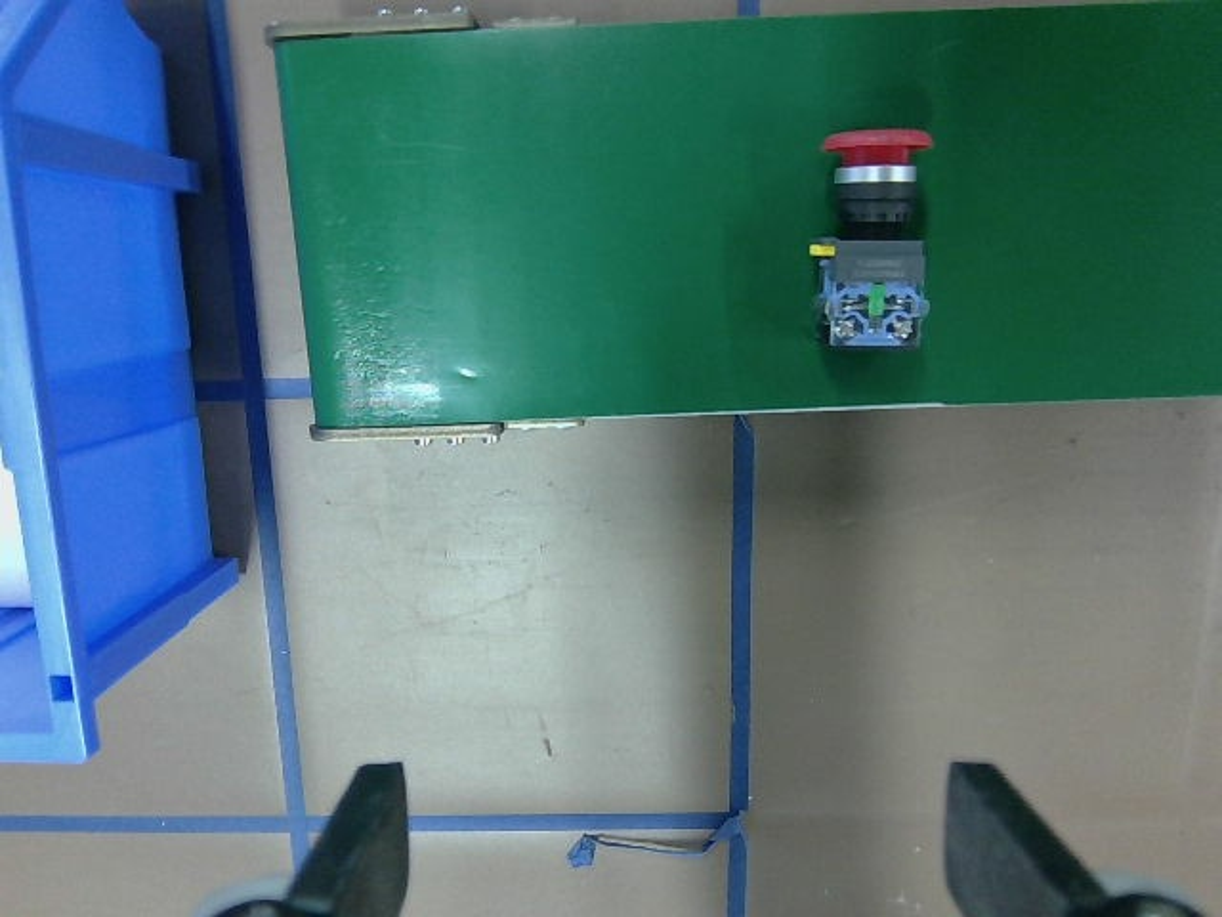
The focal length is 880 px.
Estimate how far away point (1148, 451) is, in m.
0.434
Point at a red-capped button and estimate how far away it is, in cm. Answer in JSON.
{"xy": [888, 144], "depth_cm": 33.2}
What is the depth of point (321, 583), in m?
0.452
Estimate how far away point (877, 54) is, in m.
0.337
